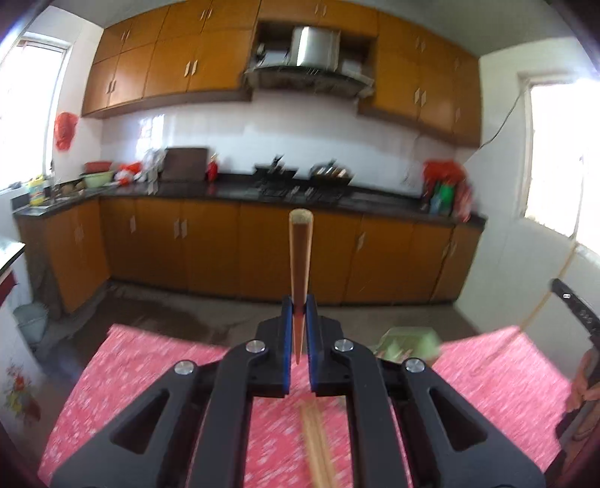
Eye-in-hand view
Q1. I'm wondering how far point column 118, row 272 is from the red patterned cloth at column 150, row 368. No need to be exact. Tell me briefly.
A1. ~5ft

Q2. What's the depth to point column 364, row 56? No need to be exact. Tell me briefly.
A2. Approximately 5ft.

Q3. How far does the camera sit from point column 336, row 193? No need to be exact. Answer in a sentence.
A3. The camera is 5ft from point column 336, row 193.

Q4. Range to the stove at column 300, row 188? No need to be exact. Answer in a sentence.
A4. It's roughly 5ft from the lens.

